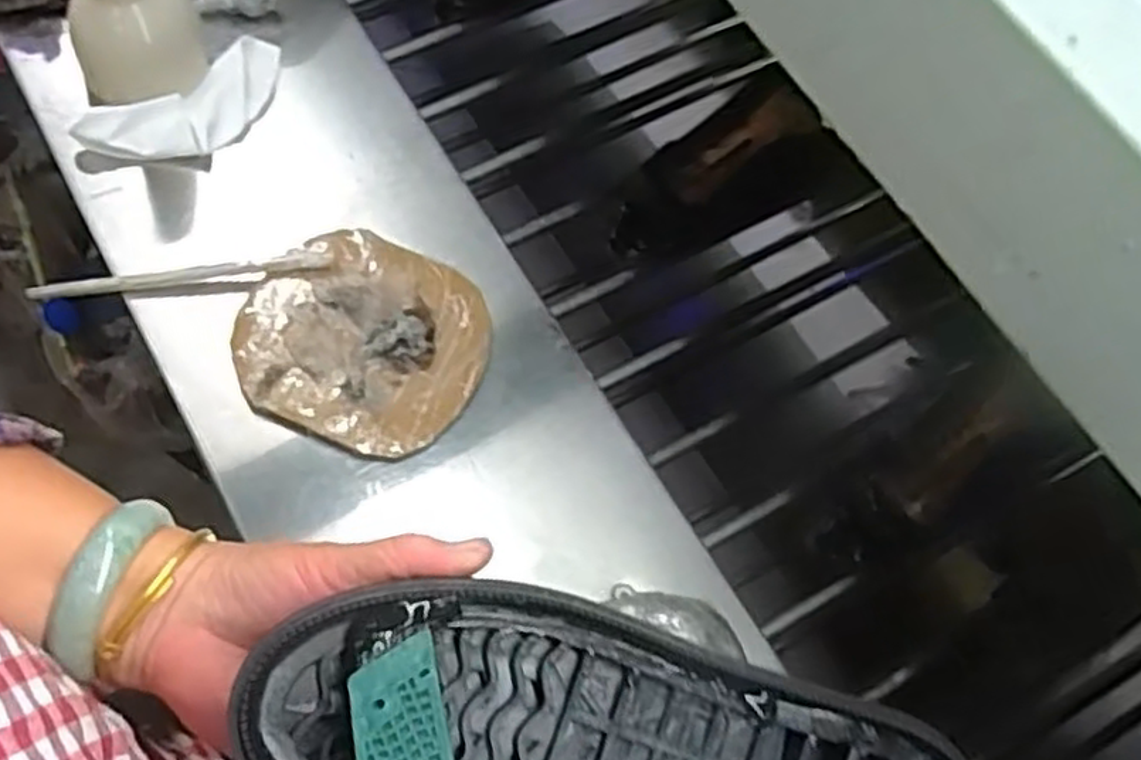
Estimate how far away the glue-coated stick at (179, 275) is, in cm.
60.7
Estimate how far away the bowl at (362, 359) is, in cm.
60.4
